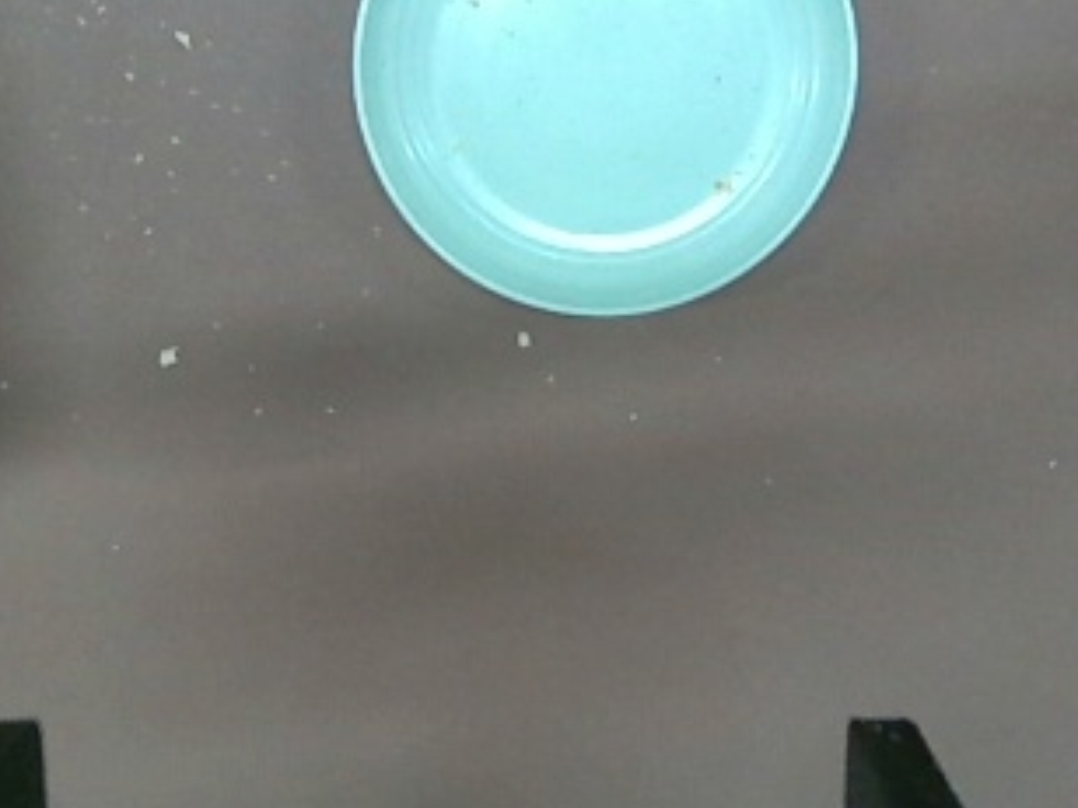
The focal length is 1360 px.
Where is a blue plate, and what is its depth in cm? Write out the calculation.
Location: (607, 47)
Edge pixels: (355, 62), (855, 62)
Apparent size = 855 − 355 = 500 px
True size ≈ 19.7 cm
Depth = focal length × true size ÷ apparent size = 1360 × 19.7 ÷ 500 = 53.6 cm
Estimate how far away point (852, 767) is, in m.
0.145
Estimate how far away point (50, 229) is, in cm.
56.5
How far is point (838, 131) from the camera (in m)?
0.540
